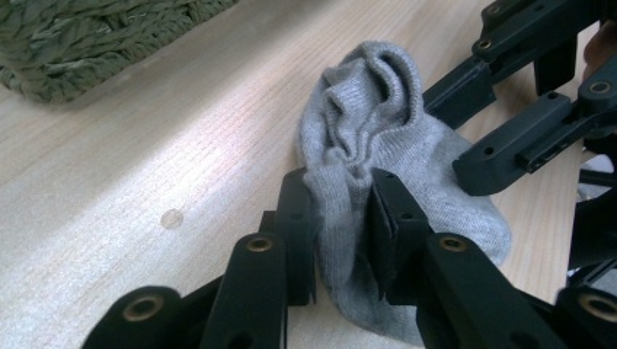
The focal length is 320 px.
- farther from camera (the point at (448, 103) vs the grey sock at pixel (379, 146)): point at (448, 103)
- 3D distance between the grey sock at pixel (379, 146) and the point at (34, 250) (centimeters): 9.8
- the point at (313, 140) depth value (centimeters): 10.0
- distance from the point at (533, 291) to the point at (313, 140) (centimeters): 12.3
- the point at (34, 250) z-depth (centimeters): 8.1
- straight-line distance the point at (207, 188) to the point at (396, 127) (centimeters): 6.4
